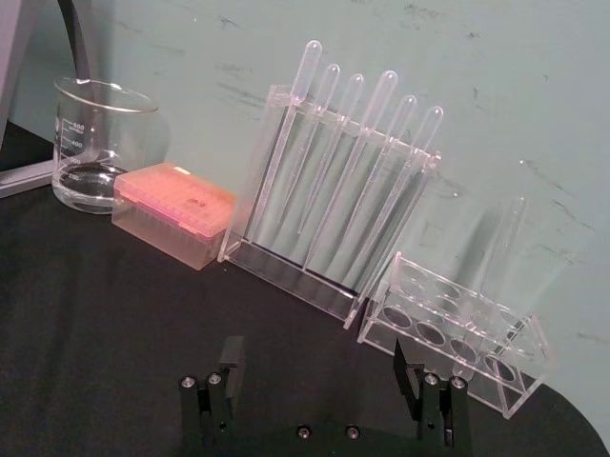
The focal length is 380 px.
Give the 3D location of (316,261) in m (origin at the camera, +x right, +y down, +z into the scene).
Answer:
(0.017, 0.038, 0.441)

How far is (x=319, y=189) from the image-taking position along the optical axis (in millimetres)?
410

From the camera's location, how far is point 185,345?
0.290m

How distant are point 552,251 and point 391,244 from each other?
0.504 feet

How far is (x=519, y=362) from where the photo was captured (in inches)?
15.83

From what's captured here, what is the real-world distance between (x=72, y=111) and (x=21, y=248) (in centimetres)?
12.9

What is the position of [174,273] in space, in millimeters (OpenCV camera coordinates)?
(-122, 43, 358)

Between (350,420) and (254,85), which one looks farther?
(254,85)

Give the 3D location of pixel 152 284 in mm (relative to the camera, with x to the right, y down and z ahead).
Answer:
(-135, 50, 334)

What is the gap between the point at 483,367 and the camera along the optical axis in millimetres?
360

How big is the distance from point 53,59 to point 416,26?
0.421m

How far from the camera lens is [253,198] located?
16.79 inches

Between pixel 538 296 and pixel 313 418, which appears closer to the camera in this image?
pixel 313 418

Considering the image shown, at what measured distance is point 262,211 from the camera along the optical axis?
0.437m

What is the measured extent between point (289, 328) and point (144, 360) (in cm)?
12.9

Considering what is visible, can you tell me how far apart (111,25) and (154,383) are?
388 millimetres

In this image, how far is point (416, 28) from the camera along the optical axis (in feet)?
1.078

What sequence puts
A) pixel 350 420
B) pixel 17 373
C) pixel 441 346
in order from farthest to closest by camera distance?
1. pixel 441 346
2. pixel 350 420
3. pixel 17 373

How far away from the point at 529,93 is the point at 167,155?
0.384 metres

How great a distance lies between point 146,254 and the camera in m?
0.367

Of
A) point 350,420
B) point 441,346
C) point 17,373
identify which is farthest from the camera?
point 441,346

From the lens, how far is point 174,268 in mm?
365
